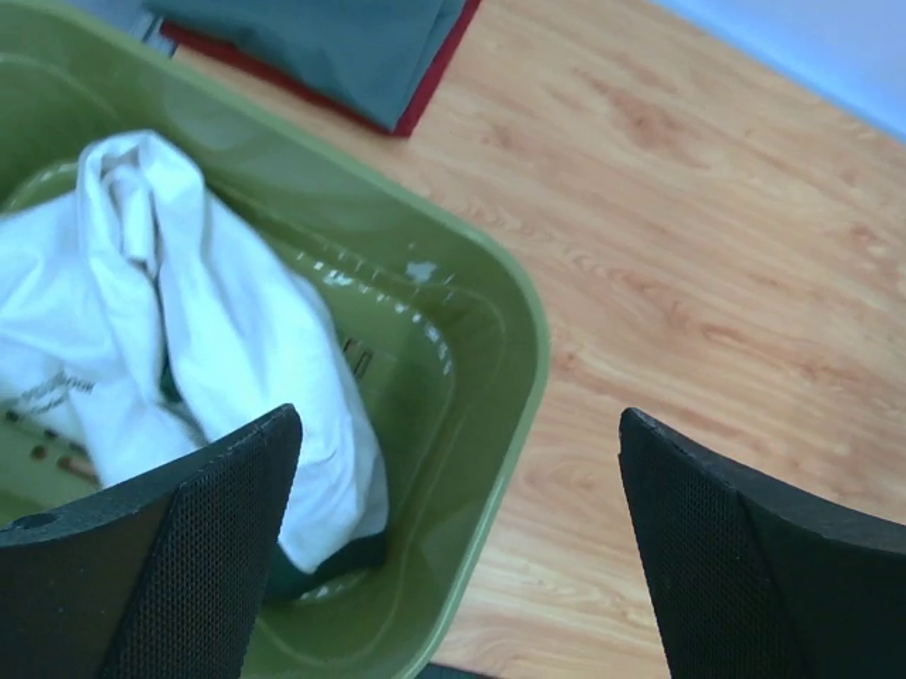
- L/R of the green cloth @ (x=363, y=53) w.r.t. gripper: left
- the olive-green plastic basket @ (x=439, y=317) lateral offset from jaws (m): 0.02 to the left
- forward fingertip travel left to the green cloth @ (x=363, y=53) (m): 0.38
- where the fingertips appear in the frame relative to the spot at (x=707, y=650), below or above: above
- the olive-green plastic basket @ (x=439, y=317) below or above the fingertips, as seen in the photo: above
